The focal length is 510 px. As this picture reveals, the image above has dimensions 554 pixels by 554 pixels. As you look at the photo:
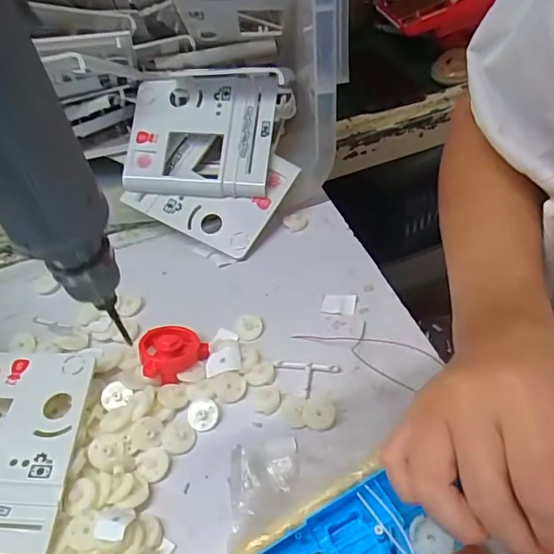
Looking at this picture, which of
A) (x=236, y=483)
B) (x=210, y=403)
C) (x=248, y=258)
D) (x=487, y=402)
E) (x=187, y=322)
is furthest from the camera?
(x=248, y=258)

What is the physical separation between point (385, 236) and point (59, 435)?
2.883 ft

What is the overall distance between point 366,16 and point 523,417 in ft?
2.293

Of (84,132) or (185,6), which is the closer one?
(185,6)

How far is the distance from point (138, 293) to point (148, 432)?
151mm

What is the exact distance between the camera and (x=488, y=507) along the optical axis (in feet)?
0.727

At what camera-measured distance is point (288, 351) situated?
1.332ft

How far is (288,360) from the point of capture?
1.313ft

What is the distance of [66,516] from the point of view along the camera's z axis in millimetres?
325

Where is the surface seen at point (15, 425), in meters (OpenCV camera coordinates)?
(-0.185, 0.105, 0.360)

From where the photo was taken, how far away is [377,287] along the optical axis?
447mm

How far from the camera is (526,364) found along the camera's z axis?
0.754 ft

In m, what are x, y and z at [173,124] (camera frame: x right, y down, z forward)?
(-0.102, -0.151, 0.502)

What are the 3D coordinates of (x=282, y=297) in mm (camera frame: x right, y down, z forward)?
(5, 18, 451)

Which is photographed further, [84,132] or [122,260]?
[84,132]

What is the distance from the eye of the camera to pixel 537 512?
206 mm

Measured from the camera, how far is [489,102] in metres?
0.344

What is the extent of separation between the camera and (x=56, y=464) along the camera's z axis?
337mm

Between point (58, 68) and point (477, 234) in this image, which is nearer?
point (477, 234)

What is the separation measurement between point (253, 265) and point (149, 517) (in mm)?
232

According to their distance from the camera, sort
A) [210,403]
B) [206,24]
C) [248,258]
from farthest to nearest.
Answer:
[206,24] > [248,258] > [210,403]

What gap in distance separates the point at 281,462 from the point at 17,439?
184mm

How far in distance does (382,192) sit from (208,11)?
54.3 cm
